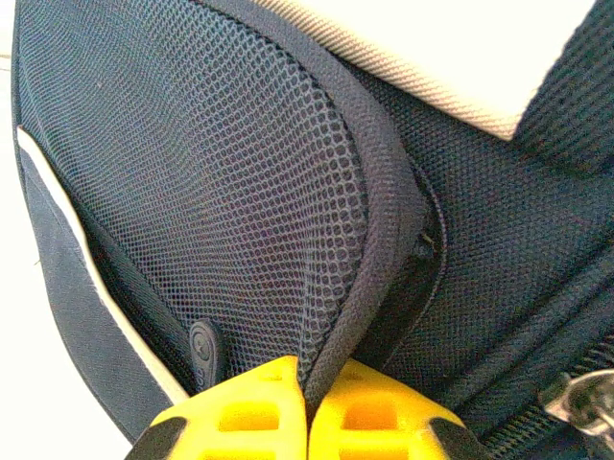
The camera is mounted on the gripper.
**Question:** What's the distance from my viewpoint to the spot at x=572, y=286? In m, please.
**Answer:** Roughly 0.076 m.

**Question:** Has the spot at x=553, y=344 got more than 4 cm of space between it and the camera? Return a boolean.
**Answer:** True

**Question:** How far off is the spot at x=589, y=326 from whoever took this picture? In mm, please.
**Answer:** Roughly 76 mm.

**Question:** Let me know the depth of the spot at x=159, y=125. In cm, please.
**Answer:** Roughly 11.0 cm.

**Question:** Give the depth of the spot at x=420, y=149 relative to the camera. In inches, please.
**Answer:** Roughly 3.5 in.

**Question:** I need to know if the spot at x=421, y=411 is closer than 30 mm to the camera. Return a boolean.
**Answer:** False

